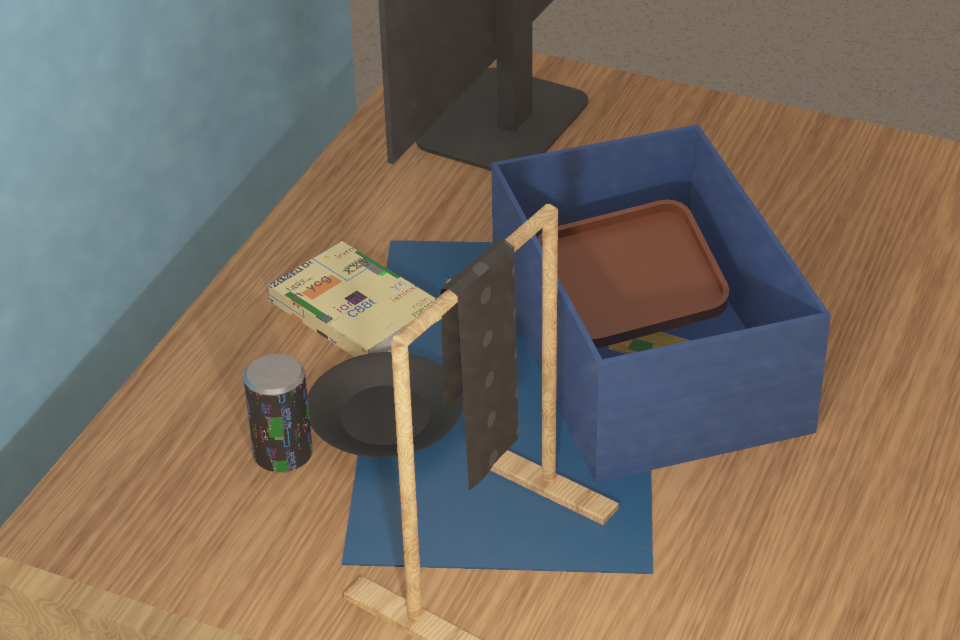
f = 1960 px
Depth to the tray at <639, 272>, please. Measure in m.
2.27m.
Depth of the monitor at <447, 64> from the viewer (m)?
2.45m.
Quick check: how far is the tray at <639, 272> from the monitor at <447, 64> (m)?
0.39m.
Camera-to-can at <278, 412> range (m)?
2.09m.
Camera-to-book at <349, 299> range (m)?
2.34m.
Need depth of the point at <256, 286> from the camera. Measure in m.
2.41m.
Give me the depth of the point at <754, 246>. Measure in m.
2.24m.
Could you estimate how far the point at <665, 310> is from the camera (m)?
2.23m.
